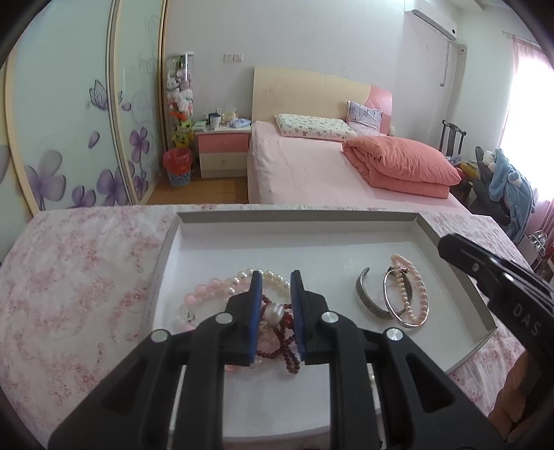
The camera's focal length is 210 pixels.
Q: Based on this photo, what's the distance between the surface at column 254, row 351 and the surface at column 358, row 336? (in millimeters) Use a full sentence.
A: The Euclidean distance from the surface at column 254, row 351 to the surface at column 358, row 336 measures 38 mm.
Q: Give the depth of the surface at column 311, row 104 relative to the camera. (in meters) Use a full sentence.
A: The camera is separated from the surface at column 311, row 104 by 1.785 m.
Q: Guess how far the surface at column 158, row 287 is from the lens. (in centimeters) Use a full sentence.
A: The range from the camera to the surface at column 158, row 287 is 15.3 cm.
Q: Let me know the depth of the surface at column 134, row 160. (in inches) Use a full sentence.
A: The surface at column 134, row 160 has a depth from the camera of 49.7 in.
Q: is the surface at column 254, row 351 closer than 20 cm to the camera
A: yes
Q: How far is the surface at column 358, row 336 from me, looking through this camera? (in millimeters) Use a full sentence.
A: Relative to the camera, the surface at column 358, row 336 sits at a depth of 65 mm.
